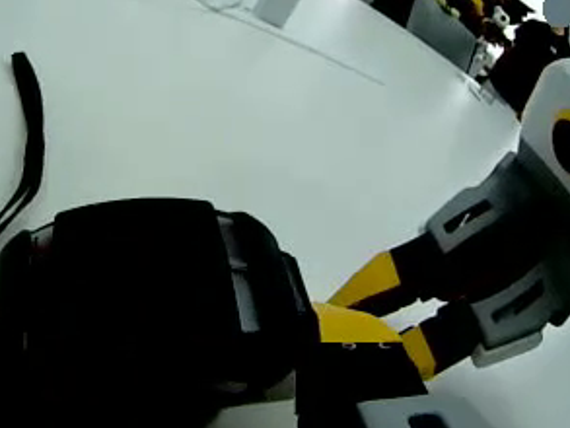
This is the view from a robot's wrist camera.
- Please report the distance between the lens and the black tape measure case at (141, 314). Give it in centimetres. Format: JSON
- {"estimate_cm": 7.5}
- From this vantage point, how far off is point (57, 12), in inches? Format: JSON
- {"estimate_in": 9.9}
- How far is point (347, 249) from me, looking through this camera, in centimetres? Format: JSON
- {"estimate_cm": 27.5}
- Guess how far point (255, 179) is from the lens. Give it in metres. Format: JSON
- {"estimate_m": 0.264}
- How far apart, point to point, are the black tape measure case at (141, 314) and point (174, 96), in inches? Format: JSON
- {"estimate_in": 8.8}
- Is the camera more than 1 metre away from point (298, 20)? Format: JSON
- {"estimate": false}
